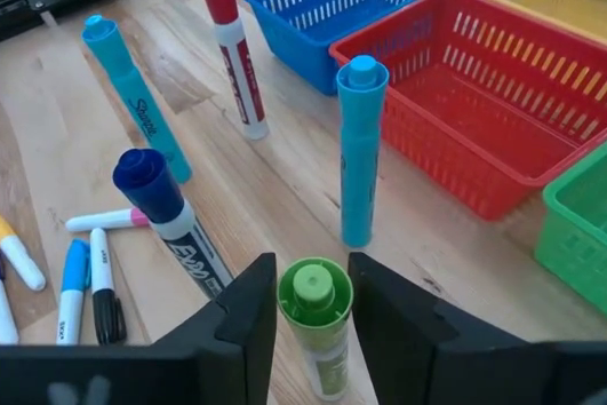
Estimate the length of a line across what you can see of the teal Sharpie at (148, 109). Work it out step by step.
Actual size: about 12.0 cm
Edges: (90, 16), (190, 176)
Size in pixels = sqrt((190 - 90)^2 + (176 - 16)^2) = 189 px
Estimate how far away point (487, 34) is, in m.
0.26
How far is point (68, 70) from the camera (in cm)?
39.1
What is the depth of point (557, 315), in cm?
18.4
